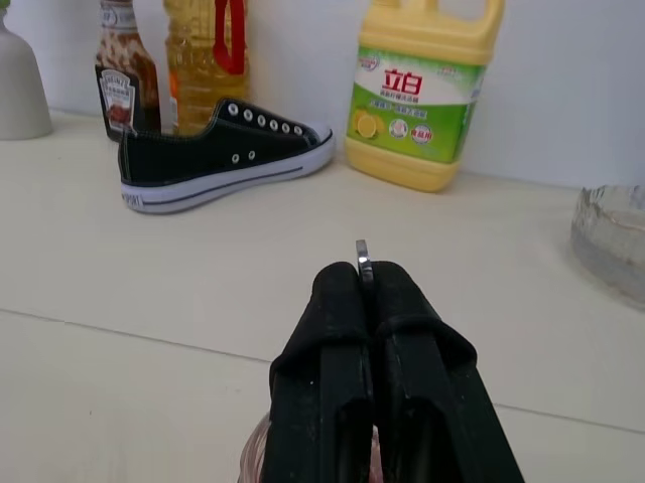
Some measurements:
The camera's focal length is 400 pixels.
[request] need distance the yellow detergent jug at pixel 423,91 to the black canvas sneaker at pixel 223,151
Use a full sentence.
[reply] The distance from the yellow detergent jug at pixel 423,91 to the black canvas sneaker at pixel 223,151 is 215 mm.
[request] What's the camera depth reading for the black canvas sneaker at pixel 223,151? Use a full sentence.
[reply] From where the picture was taken, the black canvas sneaker at pixel 223,151 is about 387 mm away.
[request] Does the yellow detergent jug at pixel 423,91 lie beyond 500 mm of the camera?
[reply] no
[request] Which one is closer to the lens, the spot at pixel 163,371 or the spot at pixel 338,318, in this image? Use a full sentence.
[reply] For the spot at pixel 163,371 versus the spot at pixel 338,318, closer to the camera is the spot at pixel 338,318.
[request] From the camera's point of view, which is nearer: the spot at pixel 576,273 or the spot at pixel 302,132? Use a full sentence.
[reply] Of the spot at pixel 576,273 and the spot at pixel 302,132, the lower depth value goes to the spot at pixel 576,273.
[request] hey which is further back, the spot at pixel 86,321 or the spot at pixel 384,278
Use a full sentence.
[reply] Of the spot at pixel 86,321 and the spot at pixel 384,278, the one with the larger depth is the spot at pixel 86,321.
